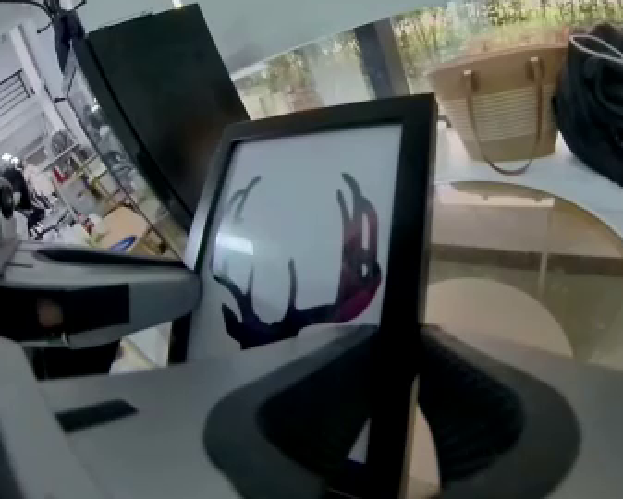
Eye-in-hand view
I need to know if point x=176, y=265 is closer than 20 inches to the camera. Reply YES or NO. YES
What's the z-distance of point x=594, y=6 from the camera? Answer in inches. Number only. 13.0
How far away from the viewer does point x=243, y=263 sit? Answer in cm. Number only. 16.5
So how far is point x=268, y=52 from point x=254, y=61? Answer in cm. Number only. 9.6
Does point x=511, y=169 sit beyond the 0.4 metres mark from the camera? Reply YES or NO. YES
